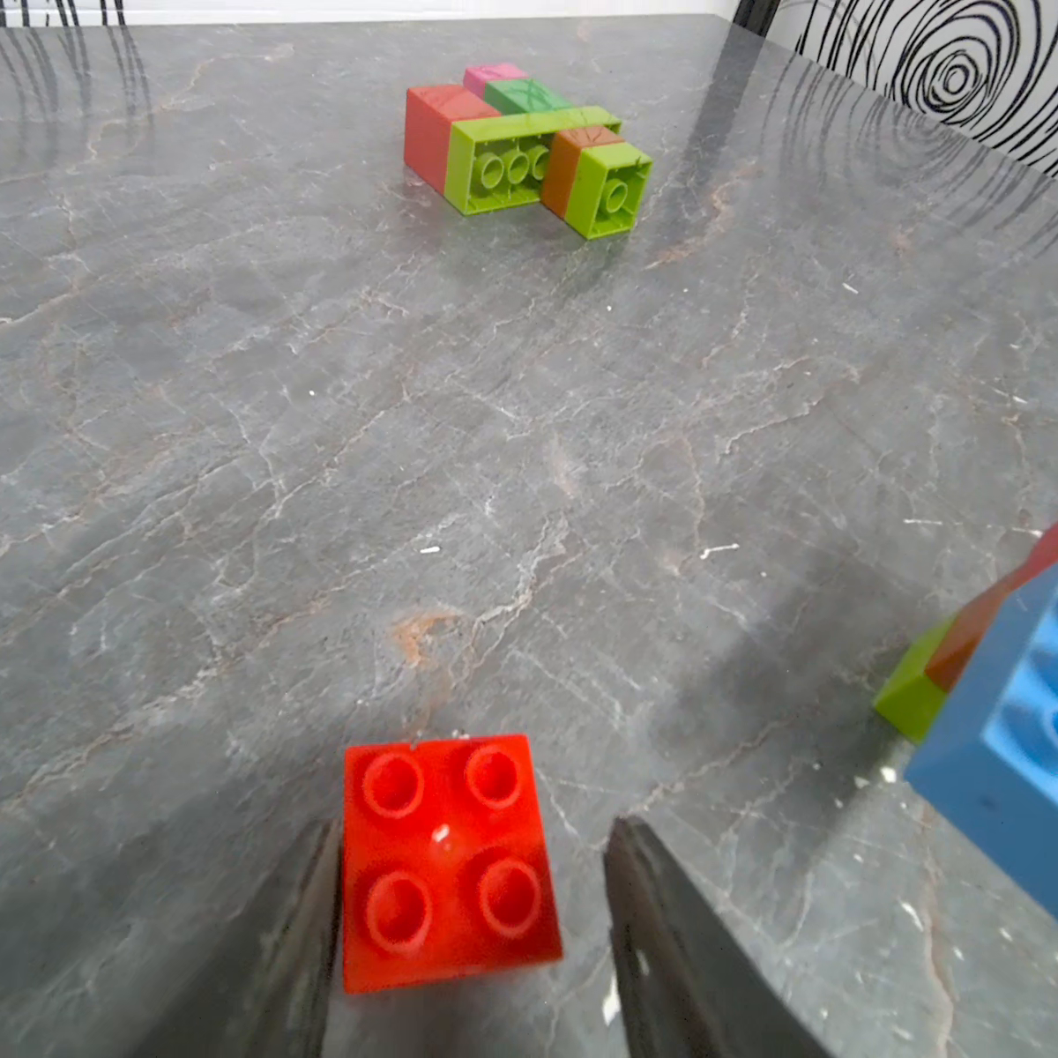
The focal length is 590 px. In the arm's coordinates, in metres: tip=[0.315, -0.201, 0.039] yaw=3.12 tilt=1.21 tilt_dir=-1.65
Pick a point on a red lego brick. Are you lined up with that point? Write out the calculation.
Red lego brick: pixel (447, 865)
Going straight down, the gripper lands at: (475, 868)
Error right in the image ≈ -0.005 m
Error up in the image ≈ -0.002 m
Image right, in the arm's axes = (cos(yaw), sin(yaw)) = (cos(3.12), sin(3.12)) = (-1.000, 0.022)
Image up, in the arm's axes = (-sin(yaw), cos(yaw)) = (-0.022, -1.000)
Move = error right · image right + error up · image up = -0.005 · (-1.000, 0.022) + (-0.002) · (-0.022, -1.000) = (0.005, 0.002) m
Goal = tip + move = (0.315, -0.201) + (0.005, 0.002) = (0.320, -0.199) m
Distance to move = √(0.005² + 0.002²) = 0.005 m
Lined up (within 0.02 m)? 0.005 < 0.02, so yes
